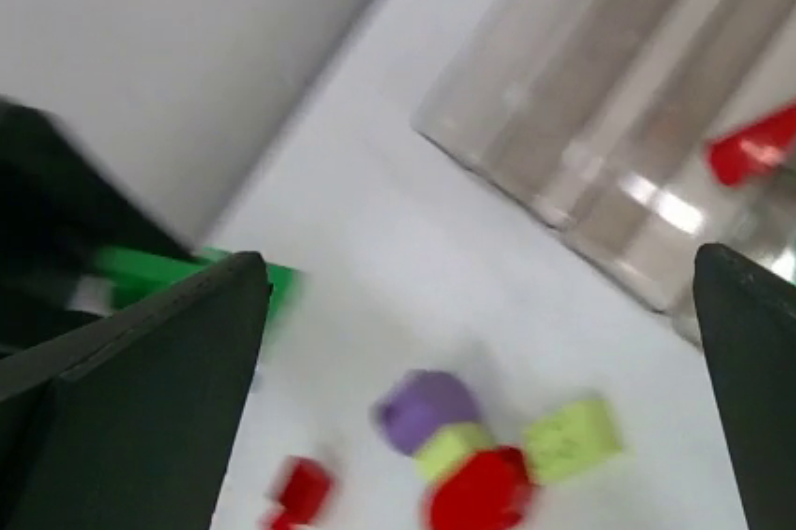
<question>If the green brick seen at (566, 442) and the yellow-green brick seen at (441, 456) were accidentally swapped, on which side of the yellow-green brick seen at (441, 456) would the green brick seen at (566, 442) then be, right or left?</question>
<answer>left</answer>
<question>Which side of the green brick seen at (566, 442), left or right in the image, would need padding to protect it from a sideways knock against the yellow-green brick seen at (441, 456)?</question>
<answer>left</answer>
